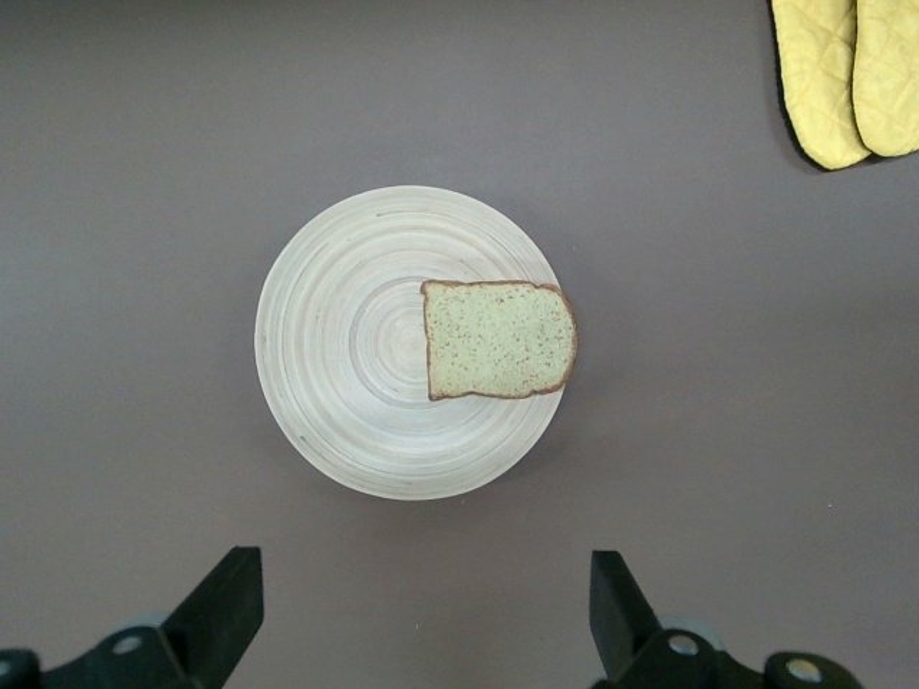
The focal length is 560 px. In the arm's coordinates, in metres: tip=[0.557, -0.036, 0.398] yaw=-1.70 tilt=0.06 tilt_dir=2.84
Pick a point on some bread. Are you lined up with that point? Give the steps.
Bread: pixel (503, 338)
Going straight down, the gripper lands at: (457, 358)
Gap right in the picture ≈ 0.043 m
Gap up in the picture ≈ 0.020 m
Picture right, in the arm's axes = (cos(yaw), sin(yaw)) = (cos(-1.70), sin(-1.70)) = (-0.129, -0.992)
Picture up, in the arm's axes = (-sin(yaw), cos(yaw)) = (0.992, -0.129)
Move = gap right × picture right + gap up × picture up = 0.043 × (-0.129, -0.992) + 0.020 × (0.992, -0.129) = (0.014, -0.045) m
Goal = tip + move = (0.557, -0.036) + (0.014, -0.045) = (0.571, -0.081) m
Length of the move = √(0.014² + (-0.045)²) = 0.047 m
Lined up (within 0.02 m)? 0.047 ≥ 0.02, so no
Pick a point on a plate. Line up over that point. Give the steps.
Plate: pixel (339, 322)
Going straight down, the gripper lands at: (457, 358)
Gap right in the picture ≈ -0.115 m
Gap up in the picture ≈ 0.034 m
Picture right, in the arm's axes = (cos(yaw), sin(yaw)) = (cos(-1.70), sin(-1.70)) = (-0.129, -0.992)
Picture up, in the arm's axes = (-sin(yaw), cos(yaw)) = (0.992, -0.129)
Move = gap right × picture right + gap up × picture up = -0.115 × (-0.129, -0.992) + 0.034 × (0.992, -0.129) = (0.049, 0.110) m
Goal = tip + move = (0.557, -0.036) + (0.049, 0.110) = (0.606, 0.074) m
Length of the move = √(0.049² + 0.110²) = 0.120 m
Lined up already (within 0.02 m)? 0.120 ≥ 0.02, so no
